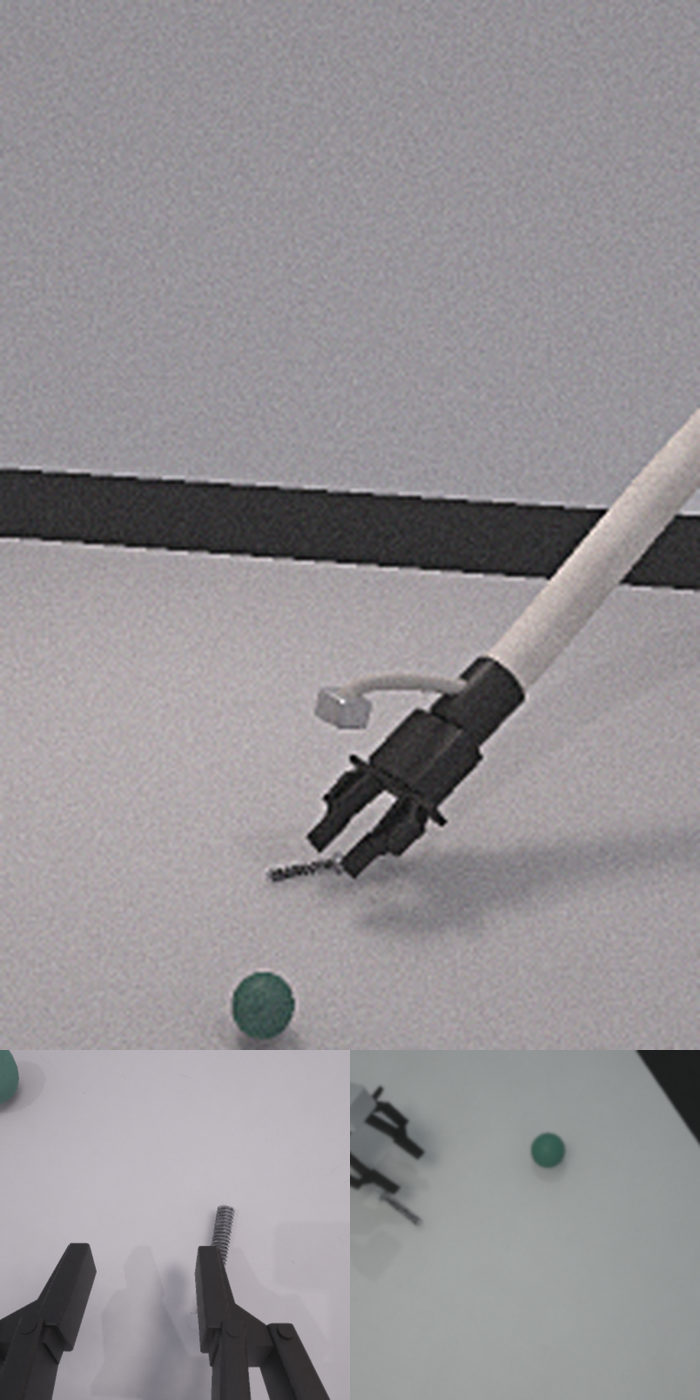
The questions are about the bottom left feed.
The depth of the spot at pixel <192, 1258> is 139 millimeters.
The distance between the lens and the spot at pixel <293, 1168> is 153 millimeters.
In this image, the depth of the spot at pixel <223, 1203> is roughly 148 millimeters.
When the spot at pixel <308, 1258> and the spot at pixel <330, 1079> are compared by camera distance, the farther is the spot at pixel <330, 1079>.
